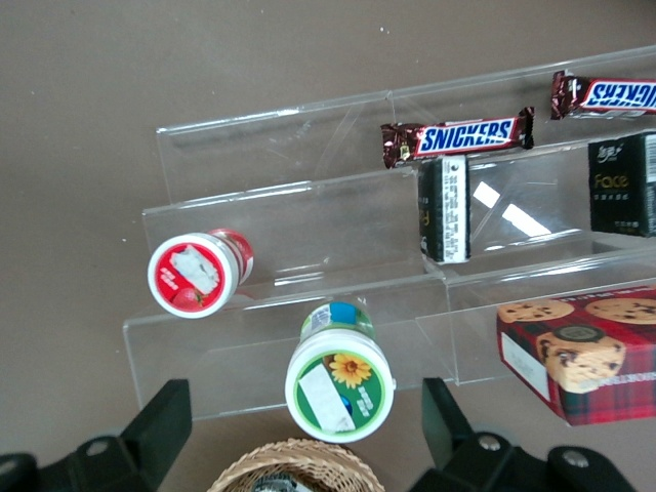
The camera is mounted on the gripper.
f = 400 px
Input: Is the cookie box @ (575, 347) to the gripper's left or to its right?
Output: right
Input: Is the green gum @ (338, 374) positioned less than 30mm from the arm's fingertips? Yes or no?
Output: no
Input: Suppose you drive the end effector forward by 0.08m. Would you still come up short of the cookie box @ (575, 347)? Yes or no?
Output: no
